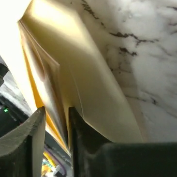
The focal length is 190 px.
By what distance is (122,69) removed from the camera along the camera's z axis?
0.08 m

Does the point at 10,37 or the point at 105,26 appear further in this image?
the point at 10,37

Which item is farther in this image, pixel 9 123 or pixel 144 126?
pixel 9 123

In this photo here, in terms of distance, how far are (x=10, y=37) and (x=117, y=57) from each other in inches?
3.14

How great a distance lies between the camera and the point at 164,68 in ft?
0.21

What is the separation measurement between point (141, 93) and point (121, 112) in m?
0.02

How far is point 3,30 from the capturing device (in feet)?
0.40

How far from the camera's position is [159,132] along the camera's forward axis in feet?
0.30

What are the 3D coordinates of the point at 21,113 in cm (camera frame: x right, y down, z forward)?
(-14.5, 5.5, 39.7)

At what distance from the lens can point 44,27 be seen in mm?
86

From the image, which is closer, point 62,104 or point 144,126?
point 144,126

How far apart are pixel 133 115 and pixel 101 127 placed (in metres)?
0.03

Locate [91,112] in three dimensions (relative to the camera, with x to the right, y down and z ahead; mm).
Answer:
(2, 14, 109)

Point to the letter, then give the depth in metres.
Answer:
[44, 75], 0.111 metres

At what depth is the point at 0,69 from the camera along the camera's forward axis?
0.19 metres

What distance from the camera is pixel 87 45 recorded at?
7.7 centimetres

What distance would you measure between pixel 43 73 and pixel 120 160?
0.09 meters

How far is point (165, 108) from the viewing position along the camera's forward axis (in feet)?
0.26
